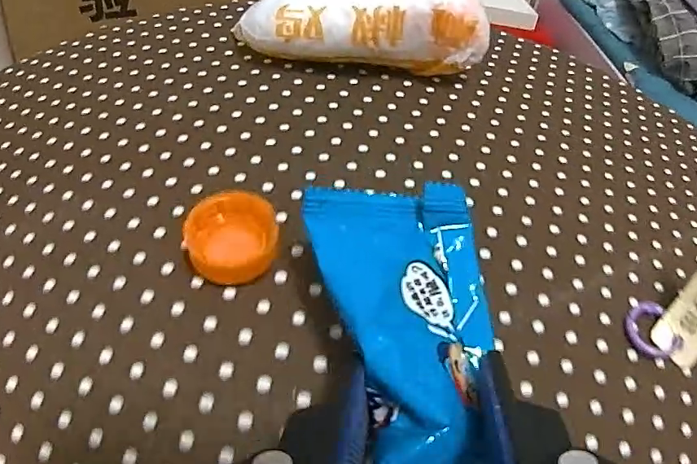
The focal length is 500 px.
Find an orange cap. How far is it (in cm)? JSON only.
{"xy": [231, 241], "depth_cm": 14.6}
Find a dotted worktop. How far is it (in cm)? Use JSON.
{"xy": [10, 351], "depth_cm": 11.3}
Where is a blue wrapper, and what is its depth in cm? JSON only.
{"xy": [417, 318], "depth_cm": 12.5}
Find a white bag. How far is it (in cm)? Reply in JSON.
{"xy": [368, 25], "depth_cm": 21.3}
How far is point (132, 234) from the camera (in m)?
0.152
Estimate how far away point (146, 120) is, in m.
0.191
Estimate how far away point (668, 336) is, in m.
0.162
